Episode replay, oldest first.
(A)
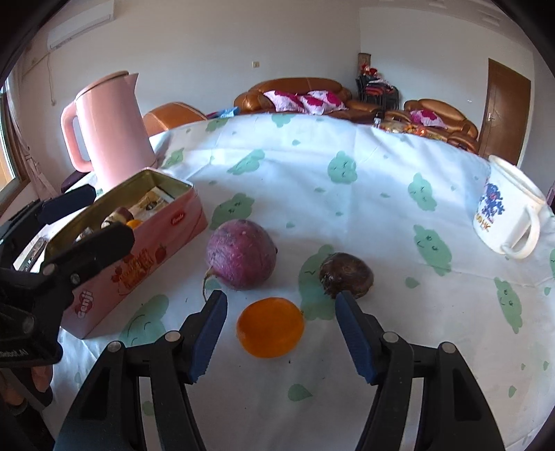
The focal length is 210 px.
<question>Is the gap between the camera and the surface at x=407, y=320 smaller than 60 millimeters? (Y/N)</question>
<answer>N</answer>
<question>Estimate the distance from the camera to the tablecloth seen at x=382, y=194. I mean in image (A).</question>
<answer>246 millimeters</answer>
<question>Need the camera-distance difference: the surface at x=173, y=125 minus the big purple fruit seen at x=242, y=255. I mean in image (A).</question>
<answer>912 millimeters</answer>
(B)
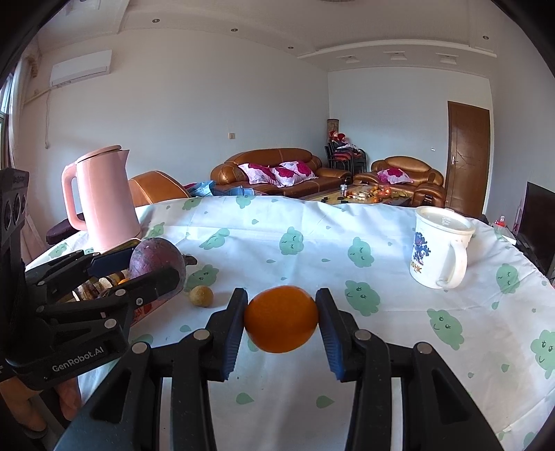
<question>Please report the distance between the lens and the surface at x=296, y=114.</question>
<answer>3471 millimeters</answer>
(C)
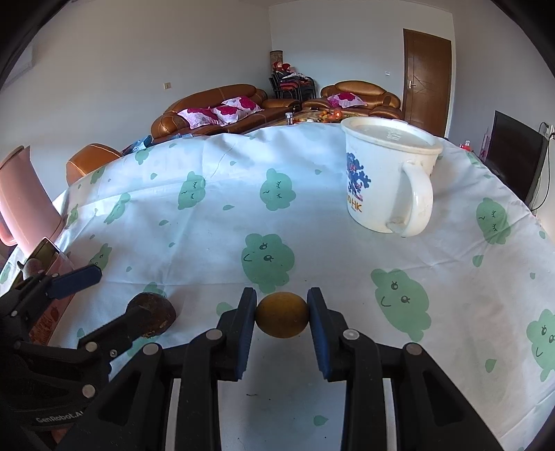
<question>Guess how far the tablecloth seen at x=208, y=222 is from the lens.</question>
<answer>228 millimeters</answer>
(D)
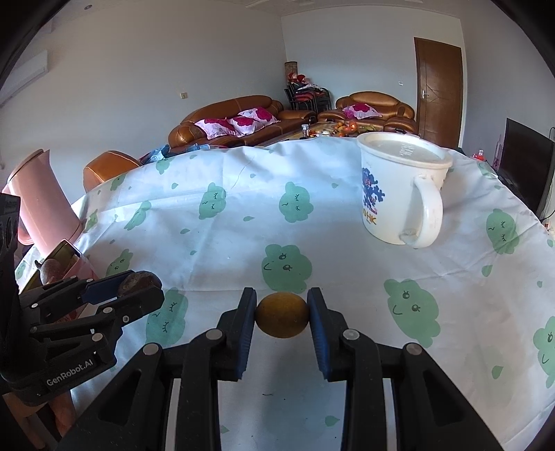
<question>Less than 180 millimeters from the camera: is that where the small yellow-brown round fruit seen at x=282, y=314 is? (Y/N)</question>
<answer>Y</answer>
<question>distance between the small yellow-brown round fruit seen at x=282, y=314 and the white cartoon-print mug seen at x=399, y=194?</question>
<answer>139 millimeters</answer>
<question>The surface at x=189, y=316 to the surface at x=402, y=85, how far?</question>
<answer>4240 millimeters</answer>
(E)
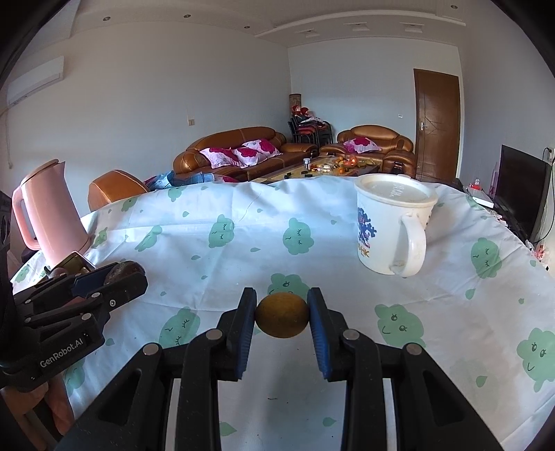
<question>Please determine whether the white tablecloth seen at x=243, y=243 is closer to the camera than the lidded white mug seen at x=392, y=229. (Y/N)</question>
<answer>N</answer>
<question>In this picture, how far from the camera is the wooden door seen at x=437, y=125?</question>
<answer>2617 millimeters</answer>
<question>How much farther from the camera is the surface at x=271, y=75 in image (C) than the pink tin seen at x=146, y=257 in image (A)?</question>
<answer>3207 millimeters</answer>
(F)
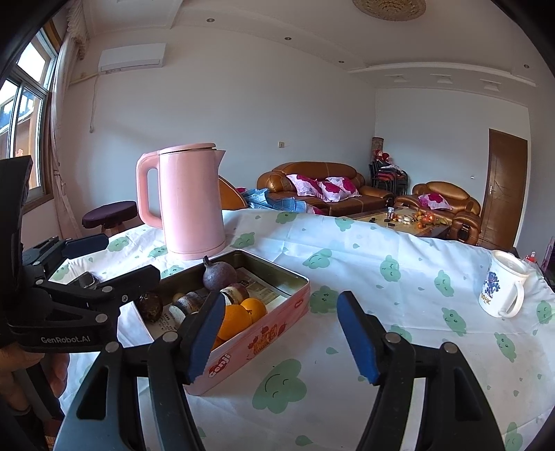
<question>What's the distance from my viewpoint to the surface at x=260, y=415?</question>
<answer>140 millimeters</answer>
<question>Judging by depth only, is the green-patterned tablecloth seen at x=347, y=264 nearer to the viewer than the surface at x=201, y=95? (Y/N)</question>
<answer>Y</answer>
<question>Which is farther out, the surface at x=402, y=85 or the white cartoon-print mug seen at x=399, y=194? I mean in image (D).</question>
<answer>the surface at x=402, y=85</answer>
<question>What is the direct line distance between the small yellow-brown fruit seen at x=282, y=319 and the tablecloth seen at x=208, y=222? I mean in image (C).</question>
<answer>160 millimeters</answer>
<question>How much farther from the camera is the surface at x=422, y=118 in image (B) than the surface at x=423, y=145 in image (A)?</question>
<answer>2564 millimeters</answer>
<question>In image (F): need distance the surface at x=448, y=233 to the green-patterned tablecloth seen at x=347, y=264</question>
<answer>2670 millimeters</answer>
